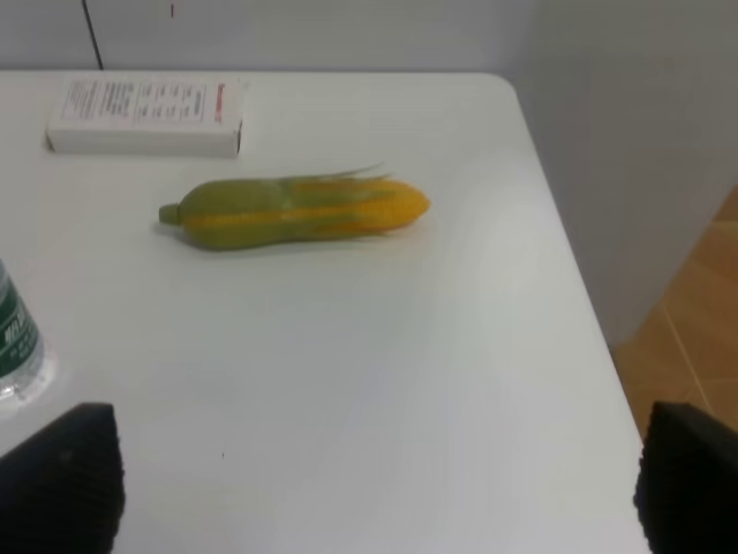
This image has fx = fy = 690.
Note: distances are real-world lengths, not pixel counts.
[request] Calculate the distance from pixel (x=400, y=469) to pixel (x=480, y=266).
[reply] roughly 6.9 in
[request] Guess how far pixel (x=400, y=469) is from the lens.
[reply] roughly 16.4 in
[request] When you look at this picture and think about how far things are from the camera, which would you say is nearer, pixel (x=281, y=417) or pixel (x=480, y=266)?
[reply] pixel (x=281, y=417)
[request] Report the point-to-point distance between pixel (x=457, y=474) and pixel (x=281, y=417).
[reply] roughly 4.4 in
